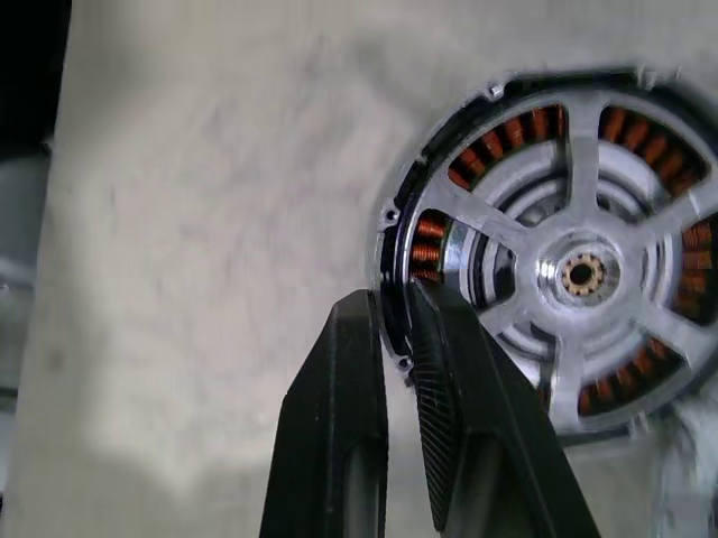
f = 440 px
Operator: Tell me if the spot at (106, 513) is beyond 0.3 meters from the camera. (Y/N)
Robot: N.
